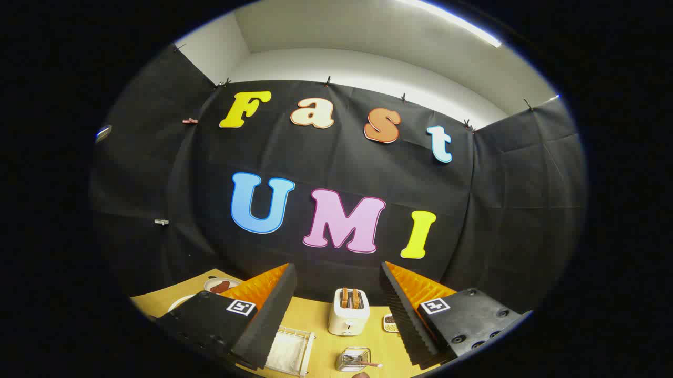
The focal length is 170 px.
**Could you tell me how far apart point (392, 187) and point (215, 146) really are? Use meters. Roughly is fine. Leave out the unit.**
0.98

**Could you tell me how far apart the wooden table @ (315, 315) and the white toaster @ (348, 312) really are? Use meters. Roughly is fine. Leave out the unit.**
0.23

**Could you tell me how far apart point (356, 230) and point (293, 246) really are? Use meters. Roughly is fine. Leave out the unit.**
0.31

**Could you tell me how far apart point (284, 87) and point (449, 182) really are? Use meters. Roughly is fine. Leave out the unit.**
1.12

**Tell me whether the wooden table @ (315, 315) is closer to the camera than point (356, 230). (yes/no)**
Yes.

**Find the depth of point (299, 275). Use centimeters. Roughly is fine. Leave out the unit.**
74

